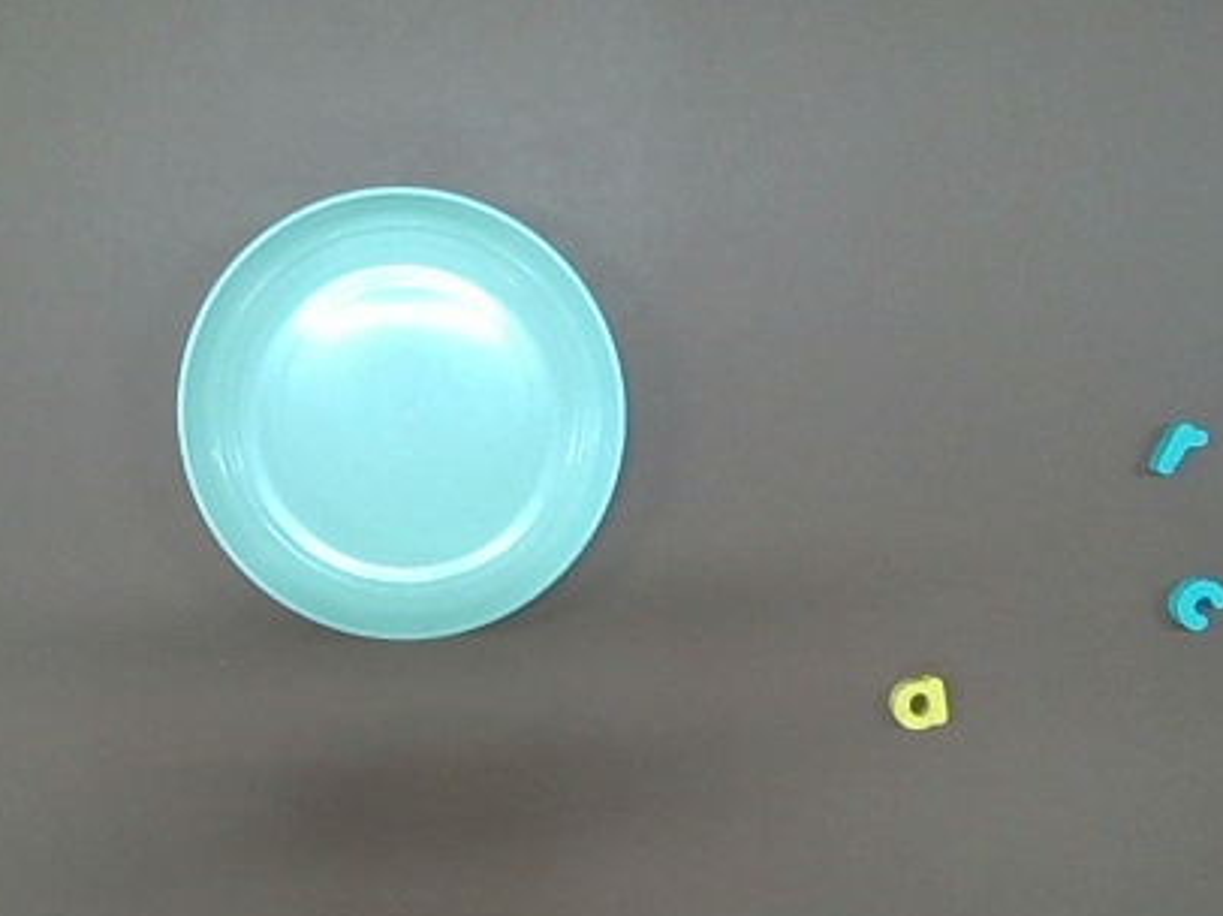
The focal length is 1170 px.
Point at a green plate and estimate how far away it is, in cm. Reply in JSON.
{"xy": [405, 417], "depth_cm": 53.0}
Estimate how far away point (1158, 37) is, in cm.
50.7
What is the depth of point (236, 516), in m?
0.526
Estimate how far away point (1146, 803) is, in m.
0.581
